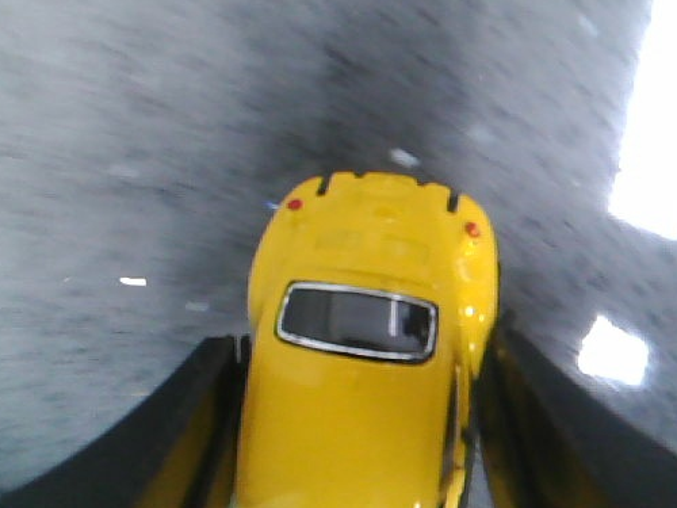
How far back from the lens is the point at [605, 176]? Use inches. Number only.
5.0
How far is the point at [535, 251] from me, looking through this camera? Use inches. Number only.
5.3
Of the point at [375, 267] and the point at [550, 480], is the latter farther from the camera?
no
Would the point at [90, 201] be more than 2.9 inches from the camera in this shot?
yes
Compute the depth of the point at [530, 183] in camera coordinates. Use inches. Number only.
5.1
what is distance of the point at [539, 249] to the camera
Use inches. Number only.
5.2
